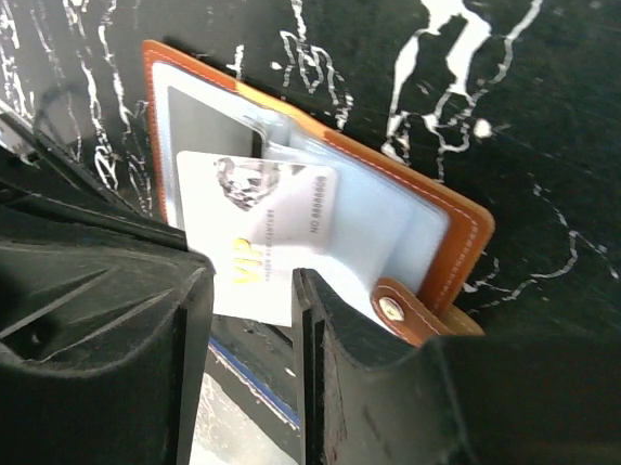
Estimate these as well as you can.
Let's figure out how wide the white card located at (256,214) is.
(A) 0.054 m (B) 0.108 m
Answer: (A)
Guess how far the white card located at (256,214) is from the lens.
(A) 0.093 m (B) 0.250 m (C) 0.153 m
Answer: (C)
